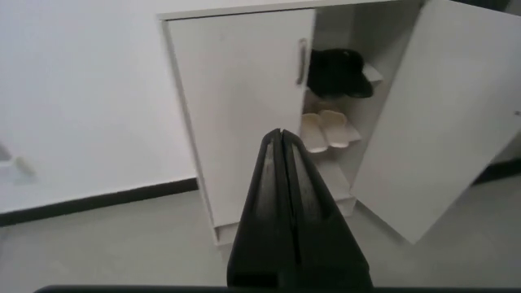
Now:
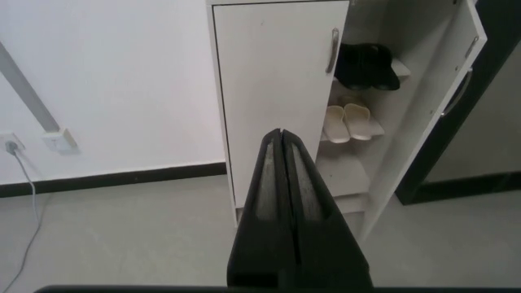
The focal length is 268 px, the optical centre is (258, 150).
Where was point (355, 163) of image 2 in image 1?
[334, 169]
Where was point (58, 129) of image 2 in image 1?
[9, 158]
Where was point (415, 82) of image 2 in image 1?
[387, 85]
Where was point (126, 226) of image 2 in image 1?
[96, 256]
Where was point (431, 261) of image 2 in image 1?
[416, 264]
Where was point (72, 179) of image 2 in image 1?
[32, 209]
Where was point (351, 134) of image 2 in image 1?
[328, 142]
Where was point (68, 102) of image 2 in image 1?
[18, 128]
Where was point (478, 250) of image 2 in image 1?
[460, 247]
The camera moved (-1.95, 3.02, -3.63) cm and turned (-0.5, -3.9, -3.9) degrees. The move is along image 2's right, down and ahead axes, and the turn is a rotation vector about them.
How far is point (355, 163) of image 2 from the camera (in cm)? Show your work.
Same point in image 1: (334, 169)
Lens distortion: small
With the camera's turn undone = (334, 169) rotated by (0.5, 3.9, 3.9) degrees = (353, 173)
Parallax in y = 173 − 163 = 10 px
Pixels from centre = 173 − 150 = 23 px
Depth = (focal length × move down − pixels from centre × move ahead) / parallax = (268 × 3.02 − 23 × (-3.63)) / 10 = (809.36 − (-83.49)) / 10 = 892.85 / 10 = 89.3 cm
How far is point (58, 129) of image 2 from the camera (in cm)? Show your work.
Same point in image 1: (9, 158)
Lens distortion: small
With the camera's turn undone = (9, 158) rotated by (0.5, 3.9, 3.9) degrees = (41, 140)
Parallax in x = 41 − 58 = -17 px
Pixels from centre = 41 − 258 = -217 px
Depth = (focal length × move right − pixels from centre × move ahead) / parallax = (268 × (-1.95) − (-217) × (-3.63)) / (-17) = (-522.6 − 787.71) / (-17) = -1310.31 / (-17) = 77.1 cm
